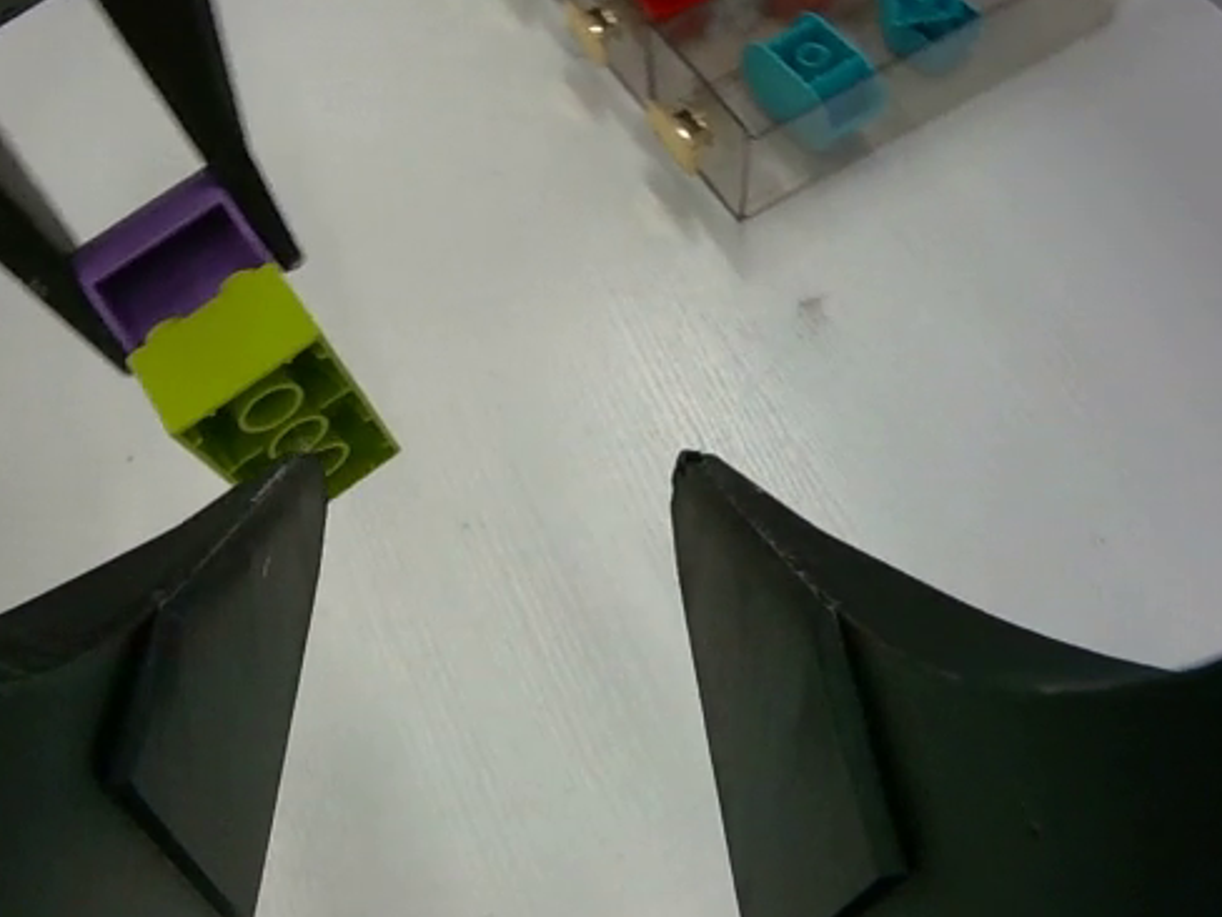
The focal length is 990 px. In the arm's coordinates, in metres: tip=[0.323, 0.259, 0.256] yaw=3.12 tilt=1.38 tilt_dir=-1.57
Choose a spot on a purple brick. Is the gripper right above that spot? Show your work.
Purple brick: at (161, 261)
Going straight down, the gripper lands at: (594, 729)
Offset right in the picture ~ -0.067 m
Offset up in the picture ~ 0.051 m
Picture right, in the arm's axes = (cos(yaw), sin(yaw)) = (cos(3.12), sin(3.12)) = (-1.000, 0.022)
Picture up, in the arm's axes = (-sin(yaw), cos(yaw)) = (-0.022, -1.000)
Move = offset right * picture right + offset up * picture up = -0.067 * (-1.000, 0.022) + 0.051 * (-0.022, -1.000) = (0.066, -0.052) m
Target = tip + move = (0.323, 0.259) + (0.066, -0.052) = (0.389, 0.207) m
Distance to move = sqrt(0.066**2 + (-0.052)**2) = 0.084 m
Lined up (within 0.02 m)? 0.084 >= 0.02, so no
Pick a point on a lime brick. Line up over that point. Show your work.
Lime brick: at (244, 377)
Going straight down, the gripper lands at: (594, 729)
Offset right in the picture ~ -0.045 m
Offset up in the picture ~ 0.022 m
Picture right, in the arm's axes = (cos(yaw), sin(yaw)) = (cos(3.12), sin(3.12)) = (-1.000, 0.022)
Picture up, in the arm's axes = (-sin(yaw), cos(yaw)) = (-0.022, -1.000)
Move = offset right * picture right + offset up * picture up = -0.045 * (-1.000, 0.022) + 0.022 * (-0.022, -1.000) = (0.045, -0.023) m
Target = tip + move = (0.323, 0.259) + (0.045, -0.023) = (0.368, 0.236) m
Distance to move = sqrt(0.045**2 + (-0.023)**2) = 0.051 m
Lined up before moving (within 0.02 m)? 0.051 >= 0.02, so no
